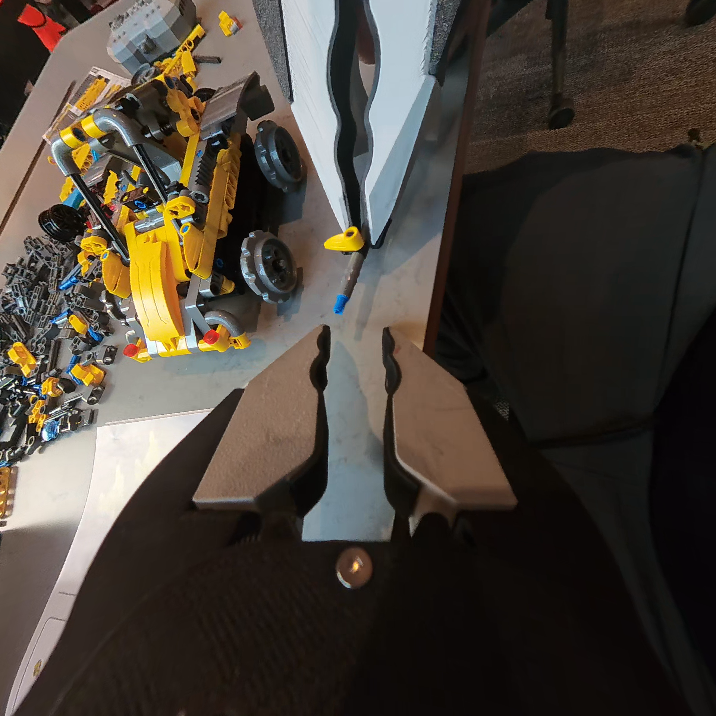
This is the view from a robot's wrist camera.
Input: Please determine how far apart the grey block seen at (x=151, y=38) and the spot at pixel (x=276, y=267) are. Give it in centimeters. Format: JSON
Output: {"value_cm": 37.7}
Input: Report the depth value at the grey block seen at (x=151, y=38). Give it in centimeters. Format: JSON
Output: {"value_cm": 32.3}
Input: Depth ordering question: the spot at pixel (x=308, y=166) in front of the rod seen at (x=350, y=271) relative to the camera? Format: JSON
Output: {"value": false}
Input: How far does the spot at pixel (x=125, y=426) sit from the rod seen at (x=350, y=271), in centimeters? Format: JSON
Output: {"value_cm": 19.2}
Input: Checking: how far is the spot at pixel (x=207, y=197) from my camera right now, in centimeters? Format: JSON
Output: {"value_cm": 14.2}
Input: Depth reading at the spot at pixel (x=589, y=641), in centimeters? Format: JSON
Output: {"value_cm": 4.3}
